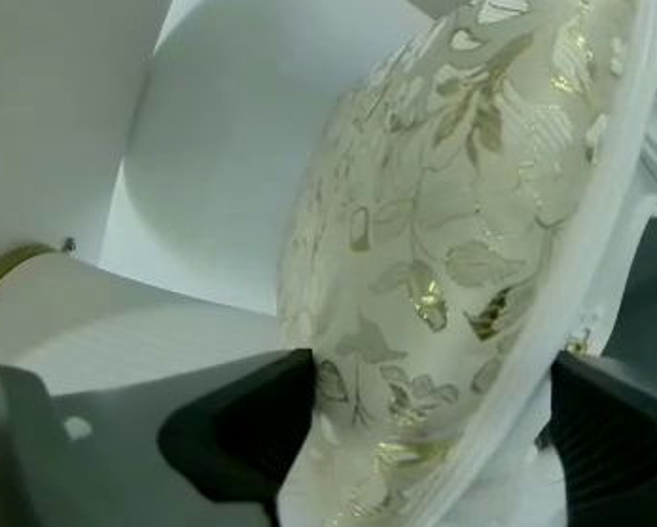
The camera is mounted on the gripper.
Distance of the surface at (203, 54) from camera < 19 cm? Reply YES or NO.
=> NO
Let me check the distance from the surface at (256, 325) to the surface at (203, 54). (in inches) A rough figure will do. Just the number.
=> 18
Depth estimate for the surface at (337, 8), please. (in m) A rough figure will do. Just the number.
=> 0.40
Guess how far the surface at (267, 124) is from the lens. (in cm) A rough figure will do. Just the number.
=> 50
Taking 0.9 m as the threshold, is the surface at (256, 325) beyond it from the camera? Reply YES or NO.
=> NO
